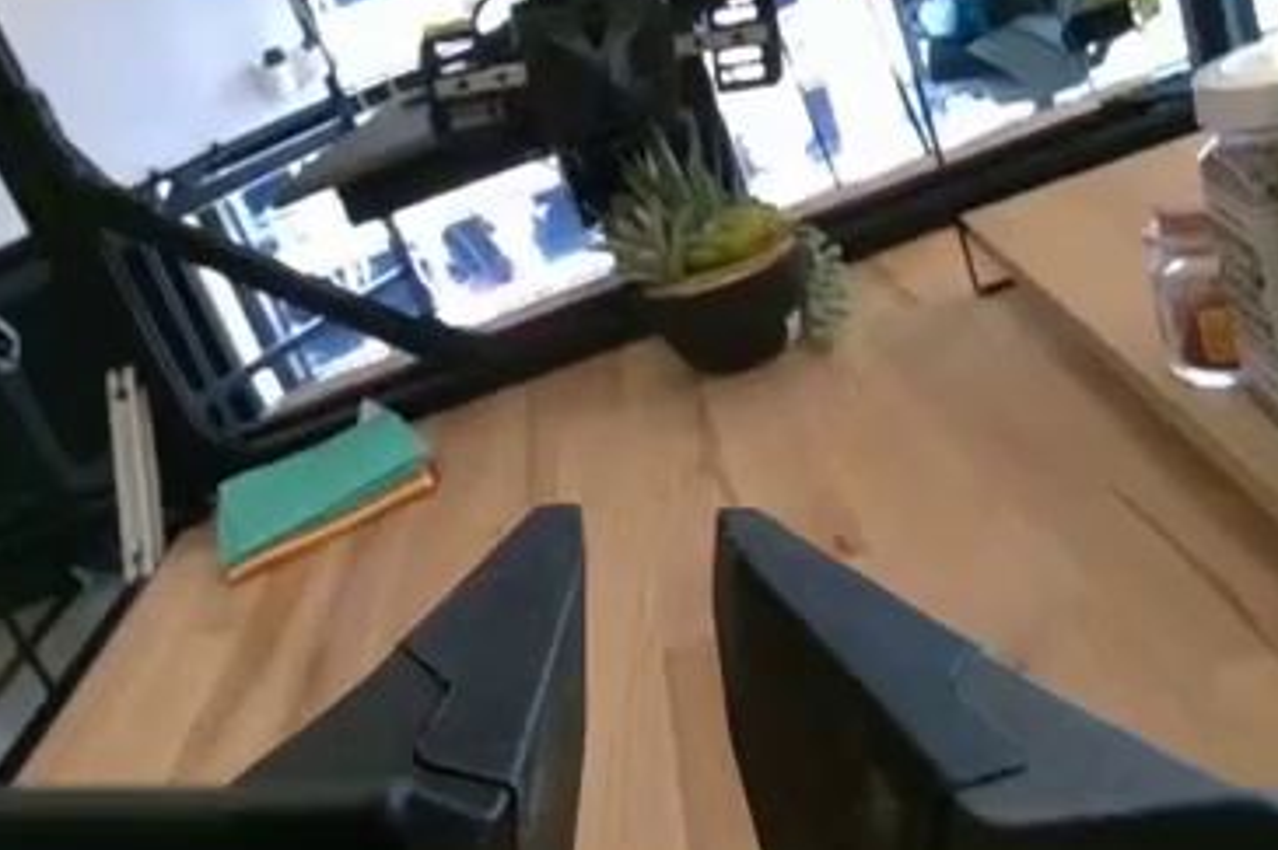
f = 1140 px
Give me the width of the dark pot, please. Answer in a sentence.
Answer:
I'd say 8.0cm.
Which has more distance from the camera: the dark pot or the jar seen at (1181,243)? Answer in a sentence.
Answer:
The dark pot is more distant.
What is the Euclidean distance between the dark pot seen at (723,316) and the jar seen at (1181,243)? Tell me briefly.
Answer:
28.7cm
